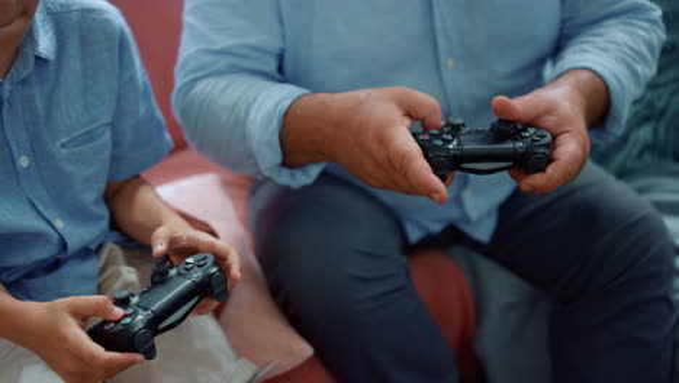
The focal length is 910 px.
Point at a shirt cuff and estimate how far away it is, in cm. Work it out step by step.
Pixel: (270, 137)
Endpoints: (267, 89), (286, 184)
Span in pixels = sqrt((286 - 267)**2 + (184 - 89)**2) = 97 px
Physical span ~ 11.2 cm
Distance = focal length * physical span / span in pixels = 910 * 11.2 / 97 = 105.1 cm
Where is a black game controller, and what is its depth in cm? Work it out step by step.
Pixel: (160, 303)
Endpoints: (102, 346), (216, 264)
Span in pixels = sqrt((216 - 102)**2 + (346 - 264)**2) = 140 px
Physical span ~ 13.8 cm
Distance = focal length * physical span / span in pixels = 910 * 13.8 / 140 = 89.7 cm
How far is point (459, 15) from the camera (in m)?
1.085
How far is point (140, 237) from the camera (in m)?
1.077
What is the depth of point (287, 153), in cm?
106.7
